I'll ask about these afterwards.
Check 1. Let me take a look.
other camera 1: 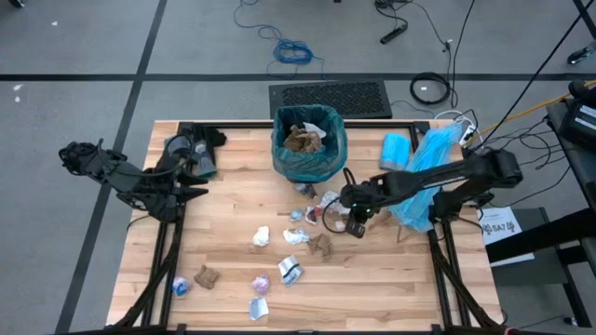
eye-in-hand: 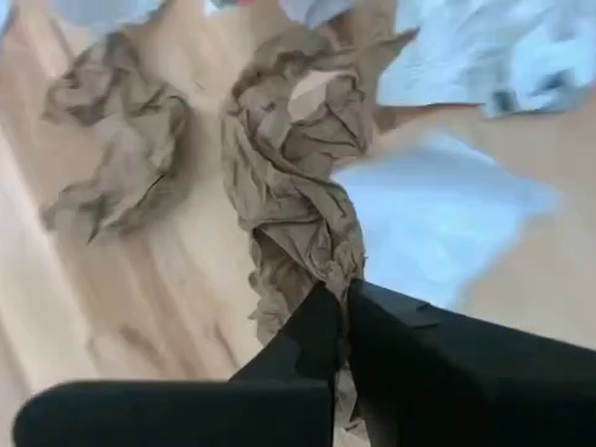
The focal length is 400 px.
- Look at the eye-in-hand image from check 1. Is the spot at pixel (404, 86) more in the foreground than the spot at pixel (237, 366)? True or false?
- true
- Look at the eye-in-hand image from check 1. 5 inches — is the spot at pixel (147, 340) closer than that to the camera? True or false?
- false
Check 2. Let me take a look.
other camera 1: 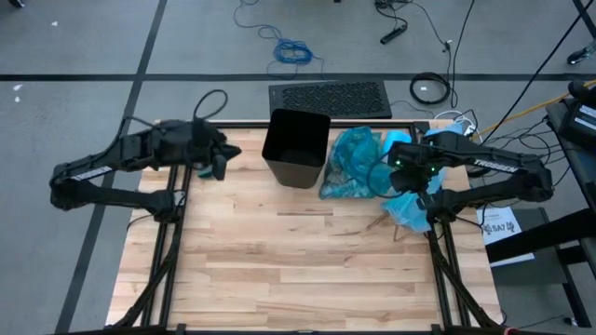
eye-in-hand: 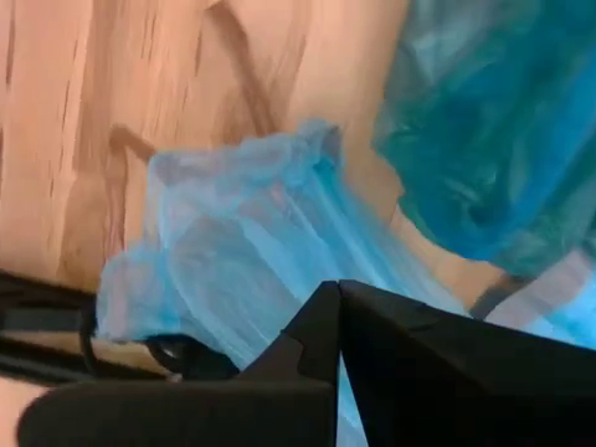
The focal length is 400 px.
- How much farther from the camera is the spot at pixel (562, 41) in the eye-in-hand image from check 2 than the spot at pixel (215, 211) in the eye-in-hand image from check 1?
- 2.1 inches
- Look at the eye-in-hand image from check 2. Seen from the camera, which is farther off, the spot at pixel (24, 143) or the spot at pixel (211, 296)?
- the spot at pixel (24, 143)
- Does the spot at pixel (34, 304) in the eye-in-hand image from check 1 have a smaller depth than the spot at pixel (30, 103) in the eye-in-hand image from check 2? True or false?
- true
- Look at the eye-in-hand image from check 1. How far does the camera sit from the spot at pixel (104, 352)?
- 8.1 inches
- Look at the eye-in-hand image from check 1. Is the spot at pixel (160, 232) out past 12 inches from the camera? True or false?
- false
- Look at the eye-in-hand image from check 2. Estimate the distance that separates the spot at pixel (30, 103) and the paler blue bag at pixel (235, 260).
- 7.1 inches
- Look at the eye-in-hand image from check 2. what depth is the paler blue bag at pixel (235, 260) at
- 8.6 inches
